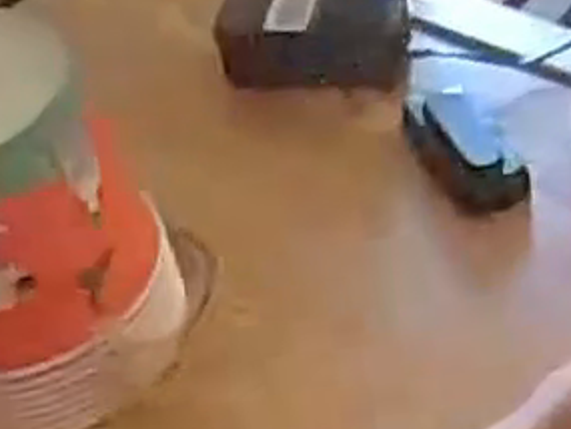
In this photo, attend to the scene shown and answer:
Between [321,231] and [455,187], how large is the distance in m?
0.093

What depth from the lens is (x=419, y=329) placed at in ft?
2.664

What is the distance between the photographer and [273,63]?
3.020ft

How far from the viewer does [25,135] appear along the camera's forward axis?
671 millimetres

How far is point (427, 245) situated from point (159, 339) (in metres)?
0.177

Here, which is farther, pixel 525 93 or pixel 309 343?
pixel 525 93

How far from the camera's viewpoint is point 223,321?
2.660ft

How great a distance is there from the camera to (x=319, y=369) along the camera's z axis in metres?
0.796

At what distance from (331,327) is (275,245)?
65 mm

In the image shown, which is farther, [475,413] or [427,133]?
[427,133]

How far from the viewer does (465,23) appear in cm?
99.2

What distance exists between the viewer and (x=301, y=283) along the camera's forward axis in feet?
2.714

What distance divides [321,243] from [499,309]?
4.64 inches

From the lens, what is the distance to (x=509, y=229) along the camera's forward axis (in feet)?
2.784

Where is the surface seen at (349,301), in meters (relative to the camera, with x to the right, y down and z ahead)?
(0.039, 0.053, 0.824)

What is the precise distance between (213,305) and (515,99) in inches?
10.19

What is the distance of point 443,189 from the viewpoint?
866 mm

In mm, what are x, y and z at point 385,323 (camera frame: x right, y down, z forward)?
(60, 66, 814)

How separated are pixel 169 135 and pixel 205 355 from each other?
0.148m

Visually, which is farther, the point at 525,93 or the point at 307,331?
the point at 525,93

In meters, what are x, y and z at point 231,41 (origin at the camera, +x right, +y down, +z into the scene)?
(-0.036, -0.116, 0.925)
